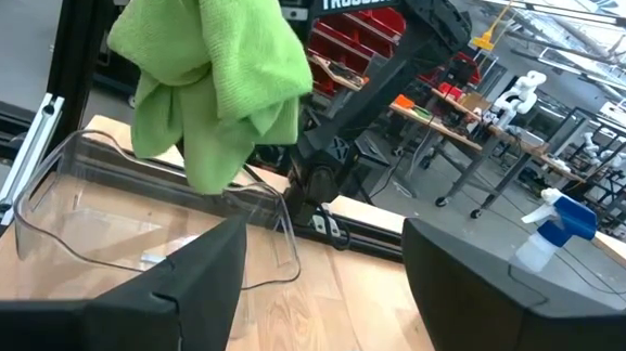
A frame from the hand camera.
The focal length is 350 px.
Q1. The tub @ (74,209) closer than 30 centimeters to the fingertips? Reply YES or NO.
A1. NO.

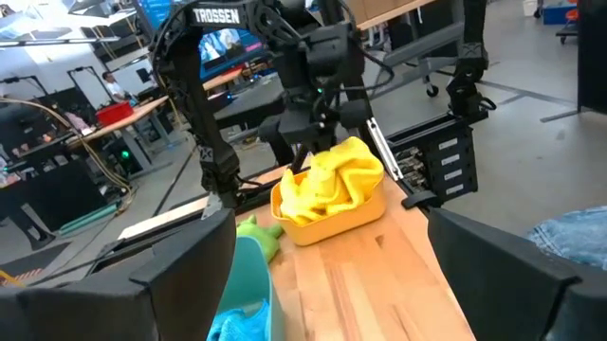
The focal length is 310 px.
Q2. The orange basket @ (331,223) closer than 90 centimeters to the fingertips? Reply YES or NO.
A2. YES.

